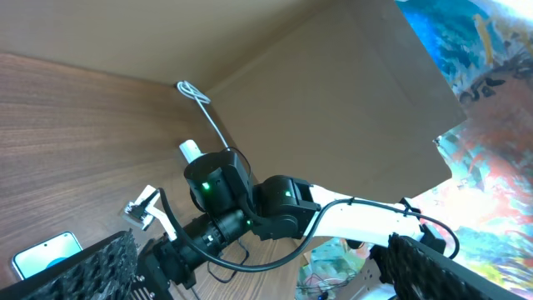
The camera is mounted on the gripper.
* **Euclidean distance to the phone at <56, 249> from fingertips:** 14.0 in
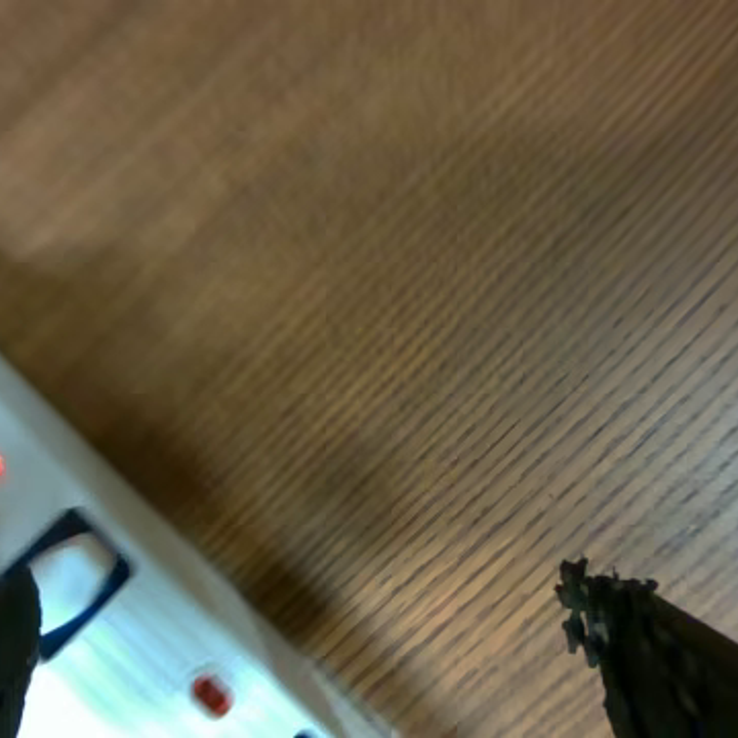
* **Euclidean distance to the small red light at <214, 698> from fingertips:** 1.2 in
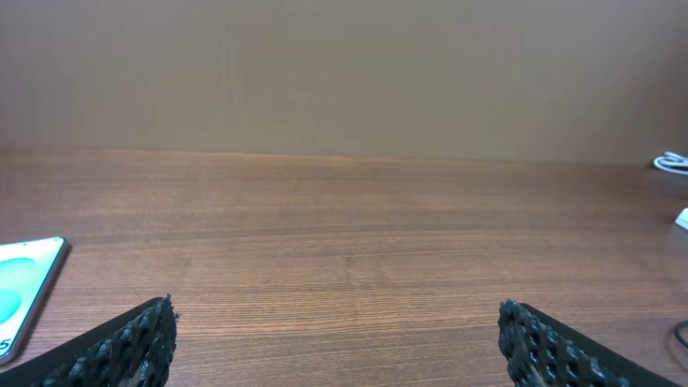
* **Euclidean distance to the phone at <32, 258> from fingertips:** 15.1 in
